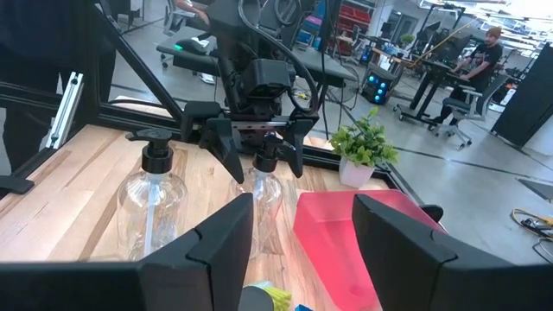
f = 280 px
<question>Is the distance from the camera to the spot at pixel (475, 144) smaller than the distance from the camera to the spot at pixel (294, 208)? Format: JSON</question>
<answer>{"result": false}</answer>
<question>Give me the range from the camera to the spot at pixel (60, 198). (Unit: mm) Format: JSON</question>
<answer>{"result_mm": 430}</answer>
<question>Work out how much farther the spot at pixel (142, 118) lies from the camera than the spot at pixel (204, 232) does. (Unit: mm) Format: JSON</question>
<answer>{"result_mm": 584}</answer>
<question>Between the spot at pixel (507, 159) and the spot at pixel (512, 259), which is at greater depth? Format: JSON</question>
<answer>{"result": "spot at pixel (507, 159)"}</answer>
